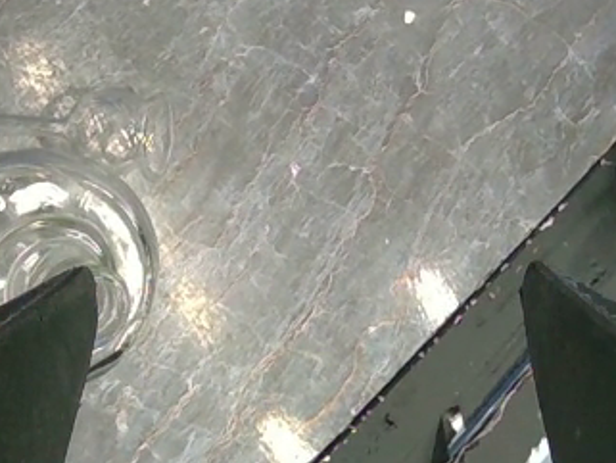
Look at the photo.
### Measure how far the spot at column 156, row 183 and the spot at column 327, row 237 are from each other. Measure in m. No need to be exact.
0.09 m

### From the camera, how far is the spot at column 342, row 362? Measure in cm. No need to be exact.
37 cm from the camera.

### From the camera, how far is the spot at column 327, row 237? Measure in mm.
Estimated at 350 mm.

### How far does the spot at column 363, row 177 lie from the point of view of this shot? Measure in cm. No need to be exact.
Roughly 36 cm from the viewpoint.

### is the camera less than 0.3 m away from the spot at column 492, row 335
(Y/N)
N

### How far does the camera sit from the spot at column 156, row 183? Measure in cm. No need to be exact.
Depth: 30 cm.

